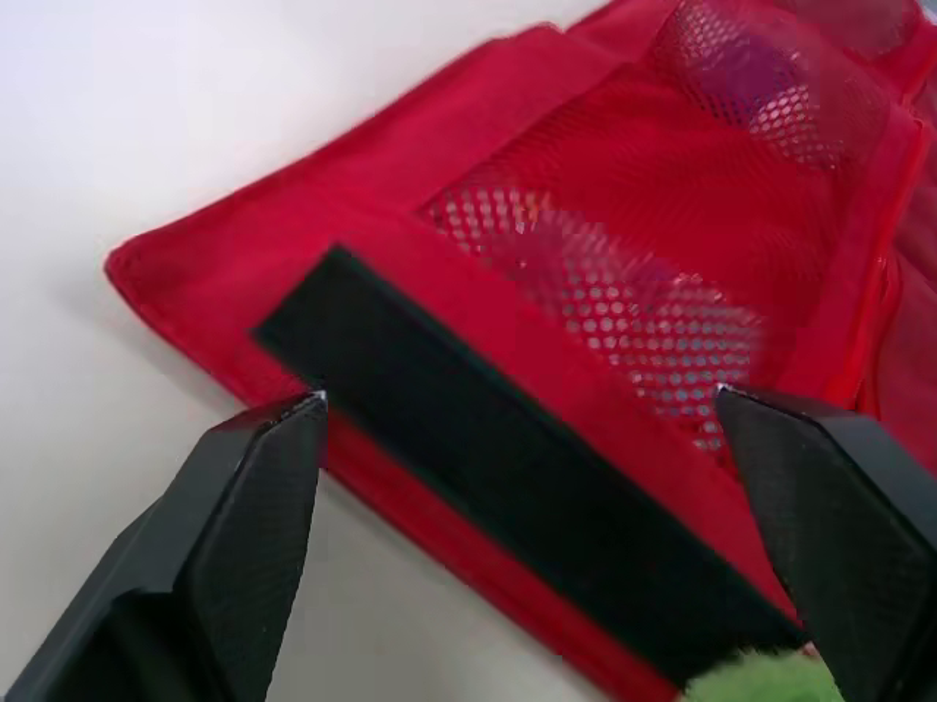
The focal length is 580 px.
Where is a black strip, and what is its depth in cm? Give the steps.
Position in the image: (483, 484)
Endpoints: (295, 290), (734, 650)
Span in the image = sqrt((734 - 295)^2 + (650 - 290)^2) = 568 px
Actual span ≈ 9.8 cm
Depth = focal length * actual span / span in the image = 580 * 9.8 / 568 = 10.0 cm
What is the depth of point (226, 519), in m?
0.063
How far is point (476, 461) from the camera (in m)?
0.102
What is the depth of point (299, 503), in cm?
8.4
